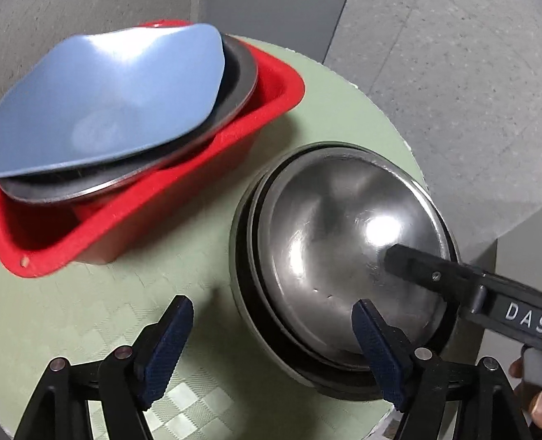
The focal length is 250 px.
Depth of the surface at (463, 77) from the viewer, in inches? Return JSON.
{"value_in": 23.1}
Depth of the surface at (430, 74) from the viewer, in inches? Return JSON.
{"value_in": 26.5}
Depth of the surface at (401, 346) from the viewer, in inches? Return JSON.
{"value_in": 2.9}
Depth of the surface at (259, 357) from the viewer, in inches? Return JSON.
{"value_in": 7.7}
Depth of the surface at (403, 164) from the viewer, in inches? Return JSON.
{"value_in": 12.9}
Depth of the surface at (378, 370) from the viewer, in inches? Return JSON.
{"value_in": 3.1}
